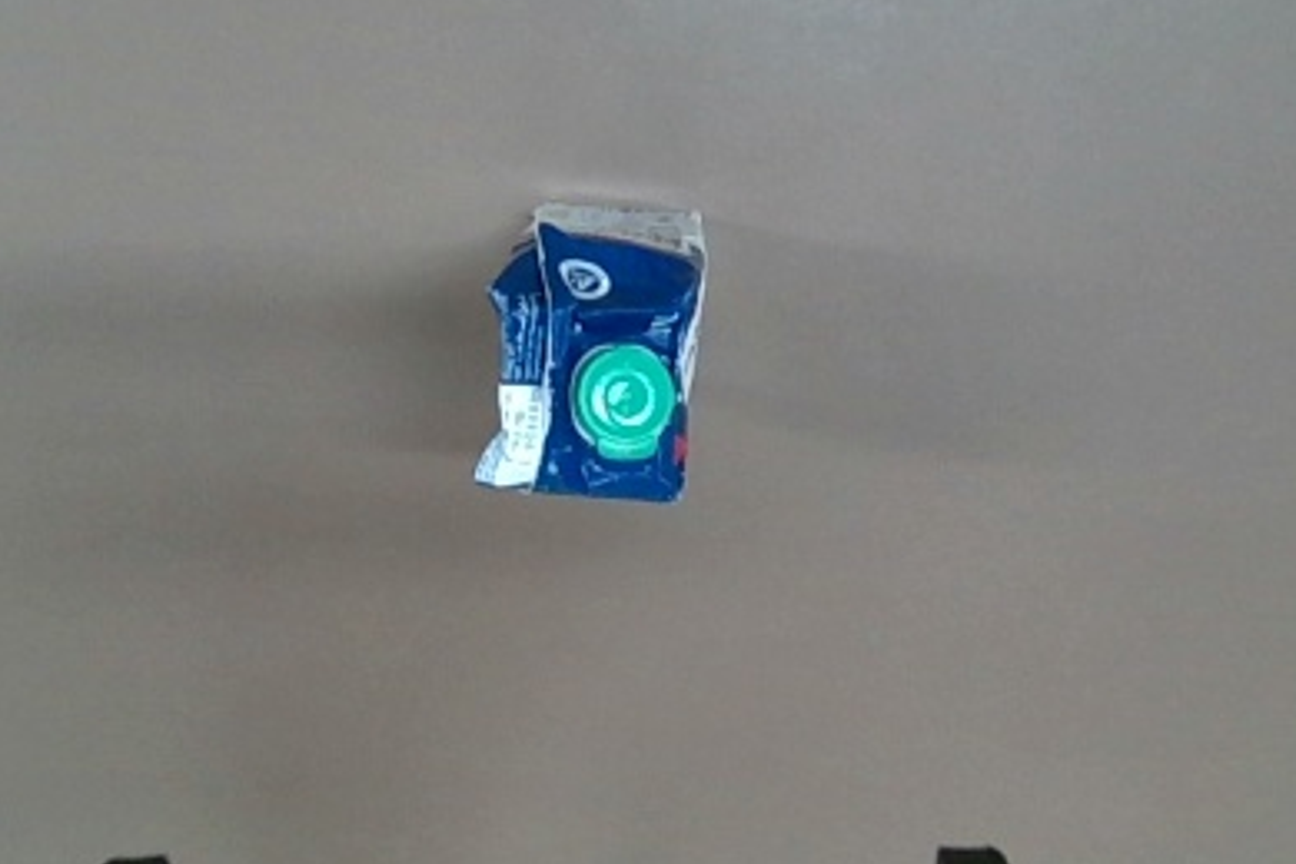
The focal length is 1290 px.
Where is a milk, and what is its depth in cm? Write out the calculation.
Pixel: (603, 393)
Edges: (502, 344), (691, 357)
Apparent span = √((691 − 502)² + (357 − 344)²) = 189 px
Actual span ≈ 6.0 cm
Depth = focal length × actual span ÷ apparent span = 1290 × 6.0 ÷ 189 = 41.0 cm
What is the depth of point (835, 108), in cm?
57.0
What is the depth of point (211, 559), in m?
0.628
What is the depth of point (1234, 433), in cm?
60.1
